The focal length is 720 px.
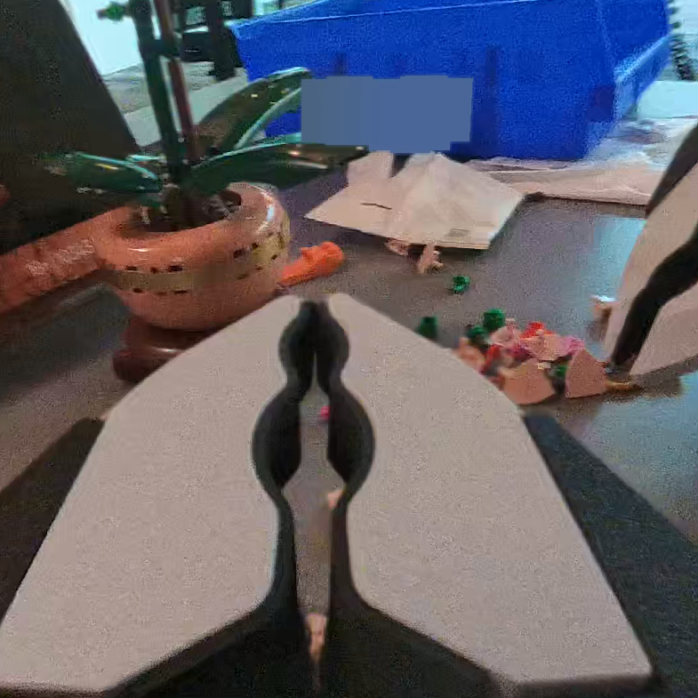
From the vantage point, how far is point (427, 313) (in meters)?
0.347

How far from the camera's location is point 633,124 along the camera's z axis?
0.536 m

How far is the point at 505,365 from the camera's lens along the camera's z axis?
0.971 ft

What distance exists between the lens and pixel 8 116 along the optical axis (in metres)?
0.336

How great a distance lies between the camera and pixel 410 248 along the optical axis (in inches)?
16.15

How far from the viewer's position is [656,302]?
0.761 ft

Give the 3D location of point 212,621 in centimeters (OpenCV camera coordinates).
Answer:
(-1.4, 2.6, 6.9)

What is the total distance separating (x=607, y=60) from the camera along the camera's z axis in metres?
0.447

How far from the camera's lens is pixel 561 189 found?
0.447 m

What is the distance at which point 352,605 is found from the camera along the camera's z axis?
0.233ft
